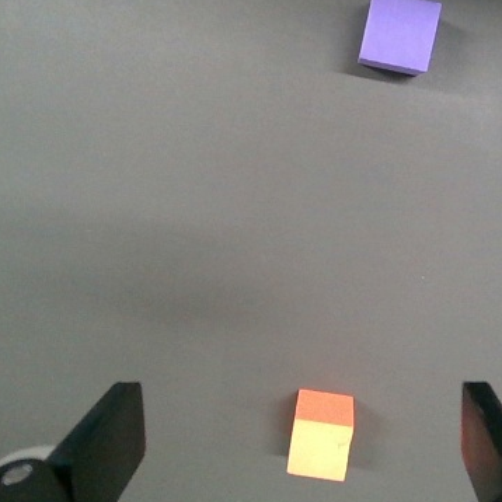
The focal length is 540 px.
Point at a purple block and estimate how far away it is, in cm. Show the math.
Location: (400, 31)
Opposite edges: (367, 26), (434, 40)
Apparent size = sqrt((434 - 367)**2 + (40 - 26)**2) = 68 px
Physical size ~ 6.2 cm
Distance = focal length * physical size / apparent size = 540 * 6.2 / 68 = 49.2 cm
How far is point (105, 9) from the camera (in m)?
0.540
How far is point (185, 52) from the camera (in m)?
0.545
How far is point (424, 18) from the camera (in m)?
0.482
